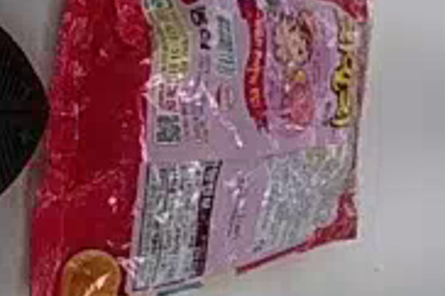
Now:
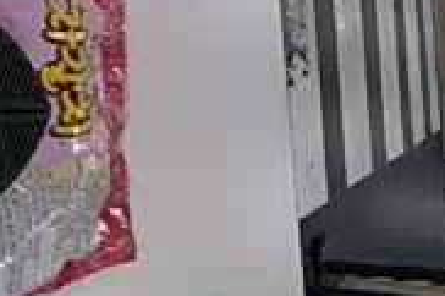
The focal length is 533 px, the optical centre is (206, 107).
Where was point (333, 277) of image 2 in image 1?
out of view
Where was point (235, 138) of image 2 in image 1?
[423, 150]
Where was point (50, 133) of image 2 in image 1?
[329, 123]
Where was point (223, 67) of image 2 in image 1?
[418, 84]
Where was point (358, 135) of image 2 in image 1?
out of view
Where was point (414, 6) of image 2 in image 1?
out of view
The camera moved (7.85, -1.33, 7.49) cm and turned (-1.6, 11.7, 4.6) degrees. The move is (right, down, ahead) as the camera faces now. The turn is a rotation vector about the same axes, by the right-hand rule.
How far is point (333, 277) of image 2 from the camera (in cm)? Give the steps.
Same point in image 1: out of view, so can't triangulate
Depth by eye ≈ 275.2 cm
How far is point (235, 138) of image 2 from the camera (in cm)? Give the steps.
Same point in image 1: (423, 150)
Lens distortion: small
Corrected for the turn = (423, 150) rotated by (1.6, -11.7, -4.6) degrees = (306, 121)
Shift in x = 306 - 235 = 71 px
Pixels from centre = 306 - 206 = 100 px
Depth = (focal length · move right - pixels from centre · move ahead) / shift = (533 · 7.85 - 100 · 7.49) / 71 = (4184.05 - 749) / 71 = 3435.05 / 71 = 48.4 cm
